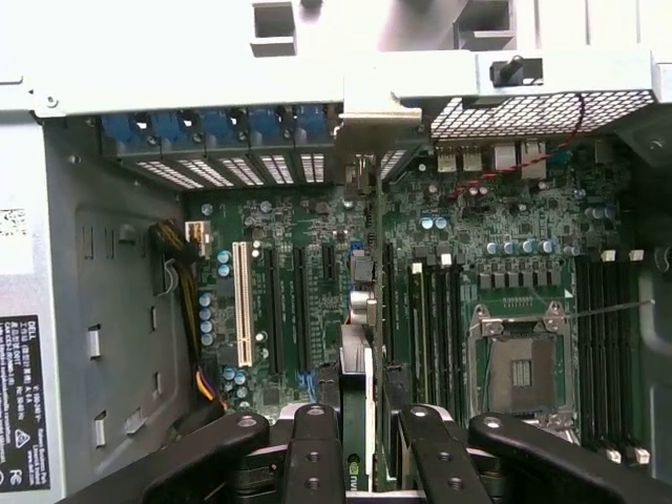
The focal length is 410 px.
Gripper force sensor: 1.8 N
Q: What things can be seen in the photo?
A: A computer case with a green circuit board, expansion slots, a processor socket, blue clips, cables, a card and black gripper fingers.
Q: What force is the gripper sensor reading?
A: 1.8 N
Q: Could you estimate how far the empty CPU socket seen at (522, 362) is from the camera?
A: Somewhere near 30.0 cm.
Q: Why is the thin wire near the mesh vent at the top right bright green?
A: It isn't green; the wire is red.
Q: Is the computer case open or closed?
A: Open
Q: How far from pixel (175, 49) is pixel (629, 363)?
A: Estimated: 41.2 cm.
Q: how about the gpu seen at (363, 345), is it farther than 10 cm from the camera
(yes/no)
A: yes
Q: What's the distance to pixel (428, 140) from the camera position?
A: Looks like 18.9 cm.
